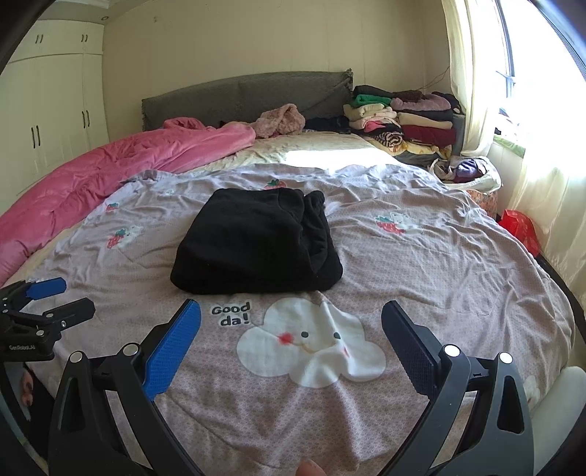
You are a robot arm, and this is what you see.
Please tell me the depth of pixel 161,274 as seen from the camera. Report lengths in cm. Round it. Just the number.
30
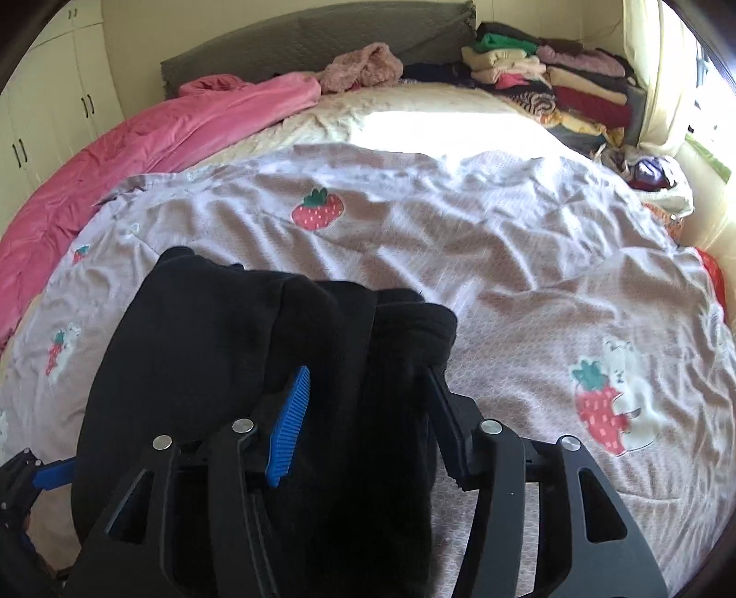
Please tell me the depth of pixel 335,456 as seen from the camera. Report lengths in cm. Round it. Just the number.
10
